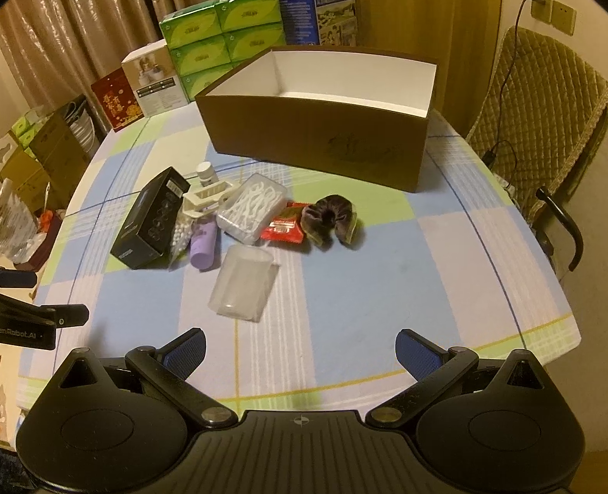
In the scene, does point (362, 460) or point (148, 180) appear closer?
point (362, 460)

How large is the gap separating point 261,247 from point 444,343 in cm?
22.8

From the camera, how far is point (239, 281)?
0.310 m

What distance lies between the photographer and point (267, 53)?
49.8cm

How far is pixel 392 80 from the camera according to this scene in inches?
18.09

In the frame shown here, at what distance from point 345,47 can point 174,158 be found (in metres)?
0.382

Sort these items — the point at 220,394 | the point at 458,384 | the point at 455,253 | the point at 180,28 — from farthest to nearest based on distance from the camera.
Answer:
the point at 180,28, the point at 455,253, the point at 220,394, the point at 458,384

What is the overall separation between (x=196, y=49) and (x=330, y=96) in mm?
331

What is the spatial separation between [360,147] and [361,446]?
1.130 feet

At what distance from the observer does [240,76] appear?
45.6 centimetres

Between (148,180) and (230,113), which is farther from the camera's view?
(148,180)

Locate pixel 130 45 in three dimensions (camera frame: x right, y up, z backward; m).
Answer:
(-0.924, 1.109, -1.070)

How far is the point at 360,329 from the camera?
268mm

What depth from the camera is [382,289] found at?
0.953ft

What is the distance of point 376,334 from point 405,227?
0.455 ft

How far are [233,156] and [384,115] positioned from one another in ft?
0.889

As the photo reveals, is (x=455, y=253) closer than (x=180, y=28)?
Yes

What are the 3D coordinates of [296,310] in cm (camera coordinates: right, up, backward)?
(-0.8, -6.4, -28.9)

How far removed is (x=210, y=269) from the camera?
1.094ft

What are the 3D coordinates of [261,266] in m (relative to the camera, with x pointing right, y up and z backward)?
(-0.048, -0.022, -0.323)

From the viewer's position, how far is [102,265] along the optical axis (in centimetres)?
36.2

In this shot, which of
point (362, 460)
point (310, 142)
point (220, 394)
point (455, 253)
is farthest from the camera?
point (310, 142)

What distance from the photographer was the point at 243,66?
1.489 feet
